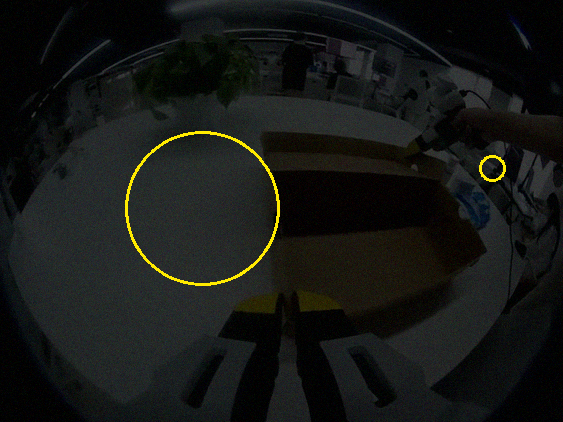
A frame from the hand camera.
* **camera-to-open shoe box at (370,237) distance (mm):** 239
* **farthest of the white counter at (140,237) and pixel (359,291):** white counter at (140,237)
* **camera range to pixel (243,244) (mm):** 233
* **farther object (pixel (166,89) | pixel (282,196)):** pixel (166,89)
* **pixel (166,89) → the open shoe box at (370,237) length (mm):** 509
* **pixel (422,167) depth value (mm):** 290
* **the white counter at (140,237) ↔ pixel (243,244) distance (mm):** 165
